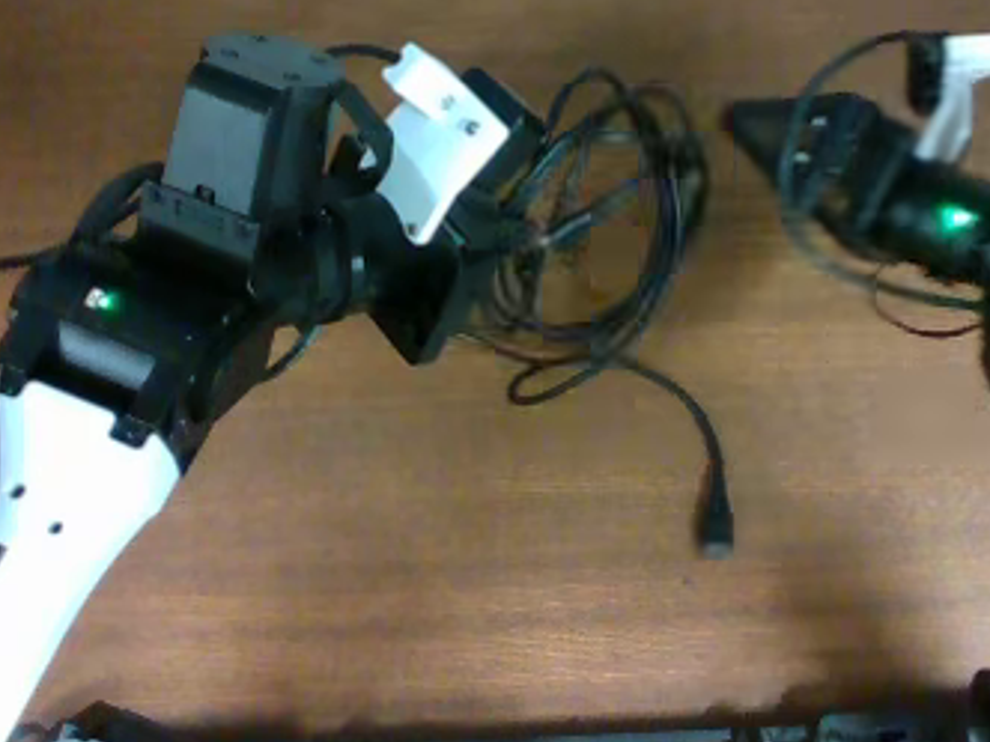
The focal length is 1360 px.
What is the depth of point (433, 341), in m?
0.616
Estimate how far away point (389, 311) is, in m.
0.633
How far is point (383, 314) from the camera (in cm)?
63.6
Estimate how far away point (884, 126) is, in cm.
72.6
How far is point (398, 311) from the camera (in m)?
0.628
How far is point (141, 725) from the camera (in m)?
0.714
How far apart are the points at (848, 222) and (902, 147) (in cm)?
4.8
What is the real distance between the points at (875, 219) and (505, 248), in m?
0.202
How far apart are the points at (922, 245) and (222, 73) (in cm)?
40.7
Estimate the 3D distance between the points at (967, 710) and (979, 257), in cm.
23.7
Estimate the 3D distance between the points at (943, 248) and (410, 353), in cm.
29.9
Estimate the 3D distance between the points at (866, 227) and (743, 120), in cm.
9.1
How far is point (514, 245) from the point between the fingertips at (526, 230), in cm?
1.2
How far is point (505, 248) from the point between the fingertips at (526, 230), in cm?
1.9
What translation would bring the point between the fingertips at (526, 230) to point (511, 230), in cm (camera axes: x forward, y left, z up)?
-2.2, 0.8, 0.0
